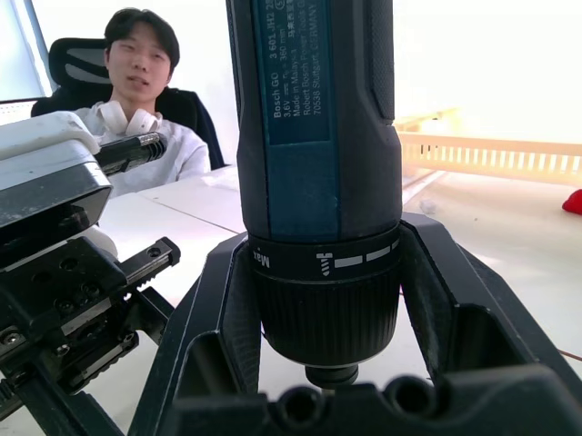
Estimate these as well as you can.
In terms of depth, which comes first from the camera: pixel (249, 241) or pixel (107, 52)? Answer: pixel (249, 241)
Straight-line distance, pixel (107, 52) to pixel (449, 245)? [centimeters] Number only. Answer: 109.1
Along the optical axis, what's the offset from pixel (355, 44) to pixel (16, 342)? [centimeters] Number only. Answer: 4.0
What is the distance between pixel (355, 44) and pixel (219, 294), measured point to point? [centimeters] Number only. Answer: 5.4
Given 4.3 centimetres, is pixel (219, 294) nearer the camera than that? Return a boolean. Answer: false
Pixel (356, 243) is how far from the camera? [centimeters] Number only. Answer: 7.4
